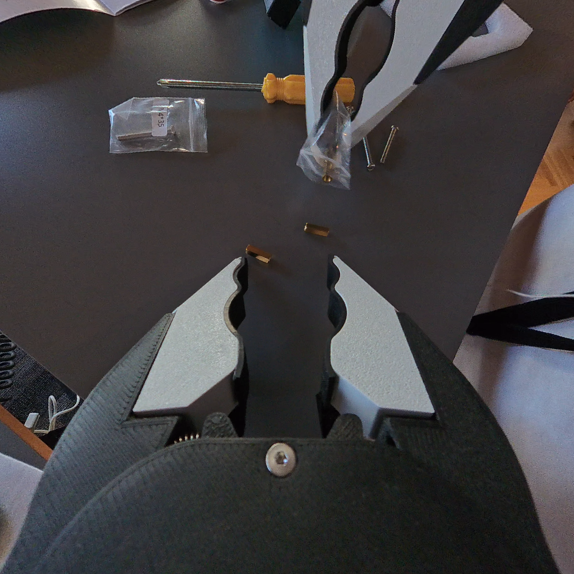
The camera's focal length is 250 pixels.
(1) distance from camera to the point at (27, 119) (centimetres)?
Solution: 16.5
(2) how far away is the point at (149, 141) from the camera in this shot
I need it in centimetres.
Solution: 16.9
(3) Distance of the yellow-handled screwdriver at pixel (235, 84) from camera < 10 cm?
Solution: No
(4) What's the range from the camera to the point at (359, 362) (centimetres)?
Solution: 7.5
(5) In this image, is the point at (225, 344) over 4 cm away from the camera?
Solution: Yes
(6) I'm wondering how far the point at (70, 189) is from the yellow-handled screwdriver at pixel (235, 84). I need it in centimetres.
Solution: 13.2
